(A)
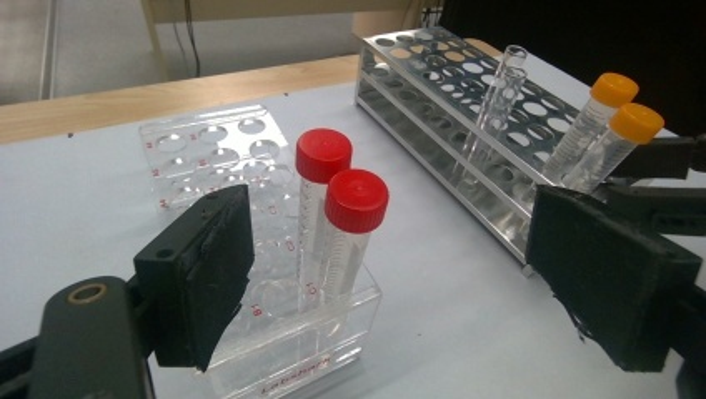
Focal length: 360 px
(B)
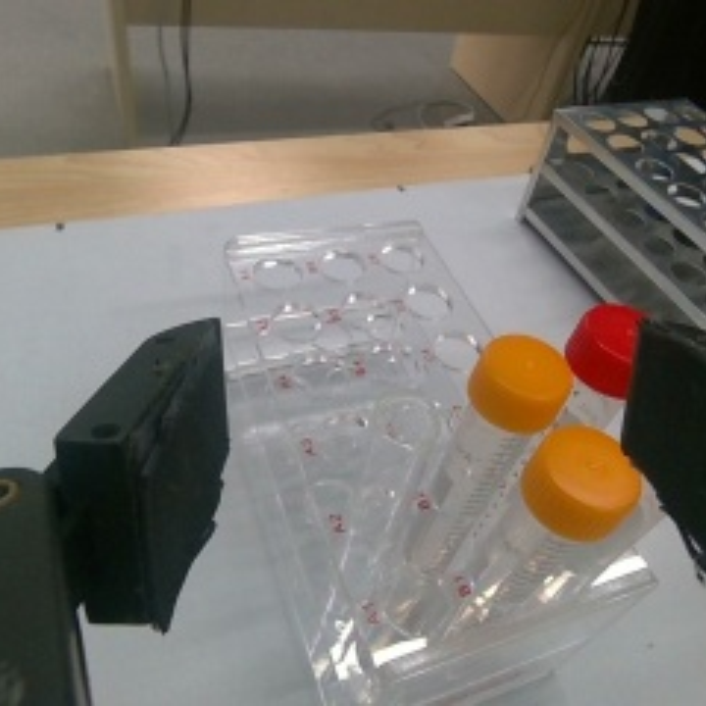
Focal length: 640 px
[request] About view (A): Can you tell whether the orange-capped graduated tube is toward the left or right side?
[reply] right
